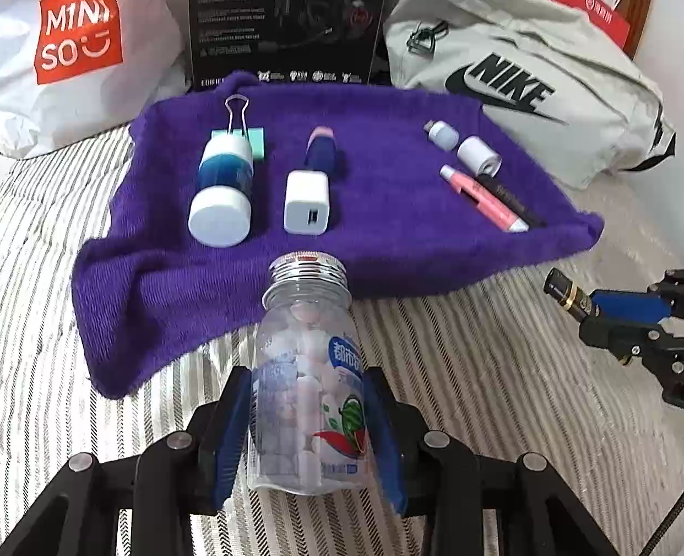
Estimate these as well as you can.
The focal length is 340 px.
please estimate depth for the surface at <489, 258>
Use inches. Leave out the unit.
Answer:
8
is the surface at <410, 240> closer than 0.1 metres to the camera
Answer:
no
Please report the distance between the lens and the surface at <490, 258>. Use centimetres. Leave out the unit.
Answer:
19
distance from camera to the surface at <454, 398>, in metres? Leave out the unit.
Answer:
0.16
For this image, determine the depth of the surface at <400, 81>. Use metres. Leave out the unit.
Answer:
0.37
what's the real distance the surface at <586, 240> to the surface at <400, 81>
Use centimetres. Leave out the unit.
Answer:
29
